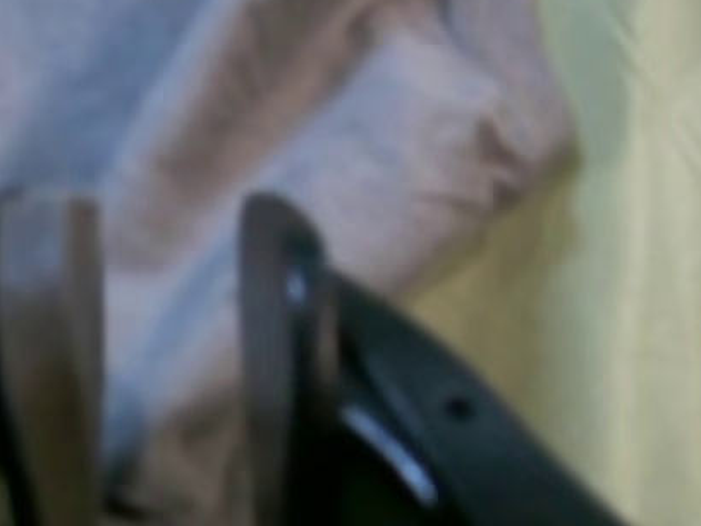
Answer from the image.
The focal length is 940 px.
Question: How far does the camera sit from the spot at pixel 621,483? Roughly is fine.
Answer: Roughly 24 cm

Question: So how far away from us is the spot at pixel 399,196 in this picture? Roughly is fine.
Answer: Roughly 22 cm

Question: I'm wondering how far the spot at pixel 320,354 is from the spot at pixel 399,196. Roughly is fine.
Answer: Roughly 13 cm

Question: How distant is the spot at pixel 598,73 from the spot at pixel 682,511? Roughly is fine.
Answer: Roughly 12 cm

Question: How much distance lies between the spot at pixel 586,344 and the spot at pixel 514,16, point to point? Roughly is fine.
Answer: Roughly 9 cm

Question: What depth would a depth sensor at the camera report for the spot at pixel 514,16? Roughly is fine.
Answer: Roughly 28 cm

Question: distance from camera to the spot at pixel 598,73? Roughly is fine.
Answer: Roughly 28 cm

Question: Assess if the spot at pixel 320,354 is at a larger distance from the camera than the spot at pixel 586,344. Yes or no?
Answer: No

